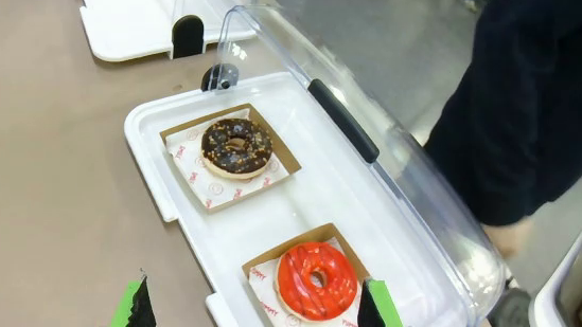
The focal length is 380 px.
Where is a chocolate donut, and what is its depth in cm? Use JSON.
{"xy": [236, 143], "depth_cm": 49.7}
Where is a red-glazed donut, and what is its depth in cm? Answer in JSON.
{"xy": [312, 259], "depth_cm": 41.3}
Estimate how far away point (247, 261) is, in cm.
41.0
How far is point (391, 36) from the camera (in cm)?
257.2
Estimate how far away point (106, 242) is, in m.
0.423
